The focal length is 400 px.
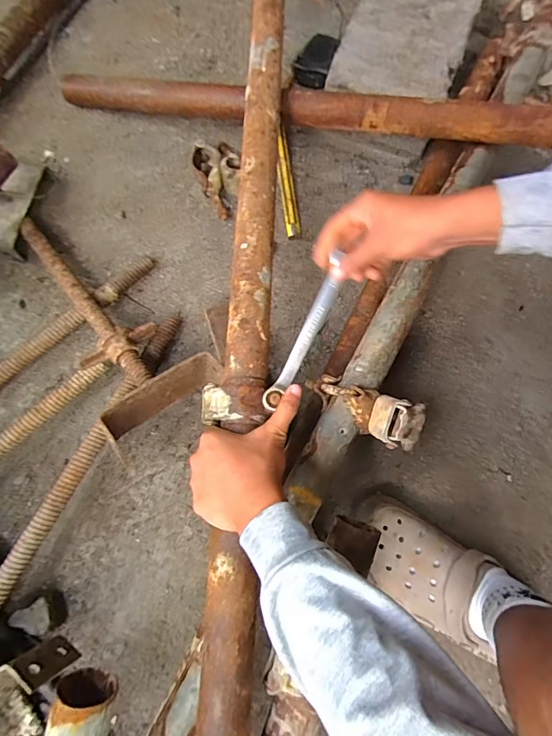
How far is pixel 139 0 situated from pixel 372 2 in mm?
476

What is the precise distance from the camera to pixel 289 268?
661mm

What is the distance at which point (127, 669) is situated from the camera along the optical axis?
0.52 metres

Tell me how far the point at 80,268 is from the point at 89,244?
0.146ft

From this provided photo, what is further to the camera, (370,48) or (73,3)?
(73,3)

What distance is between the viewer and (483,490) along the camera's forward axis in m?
0.57

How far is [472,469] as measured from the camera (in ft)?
1.90

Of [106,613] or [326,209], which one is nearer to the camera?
[106,613]

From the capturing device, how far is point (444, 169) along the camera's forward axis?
0.62 m

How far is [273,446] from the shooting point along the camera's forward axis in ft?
1.26

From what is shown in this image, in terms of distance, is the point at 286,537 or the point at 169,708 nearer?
the point at 286,537

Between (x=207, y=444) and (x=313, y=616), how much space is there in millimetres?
174

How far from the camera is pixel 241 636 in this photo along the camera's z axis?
0.36m

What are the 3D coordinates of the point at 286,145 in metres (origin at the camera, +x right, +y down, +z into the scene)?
(0.018, -0.388, 0.705)

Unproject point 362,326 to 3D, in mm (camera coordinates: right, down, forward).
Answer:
(119, -57, 552)

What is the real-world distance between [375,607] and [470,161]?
22.48 inches

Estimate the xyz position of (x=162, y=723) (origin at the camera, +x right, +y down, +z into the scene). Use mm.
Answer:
(-108, 341, 386)

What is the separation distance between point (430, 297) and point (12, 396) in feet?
2.18

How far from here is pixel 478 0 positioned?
64.2 cm

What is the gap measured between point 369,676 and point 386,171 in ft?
2.37

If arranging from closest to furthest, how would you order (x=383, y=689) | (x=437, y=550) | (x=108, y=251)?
(x=383, y=689)
(x=437, y=550)
(x=108, y=251)

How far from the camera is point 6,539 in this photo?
556 mm

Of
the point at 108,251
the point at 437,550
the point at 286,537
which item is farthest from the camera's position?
the point at 108,251
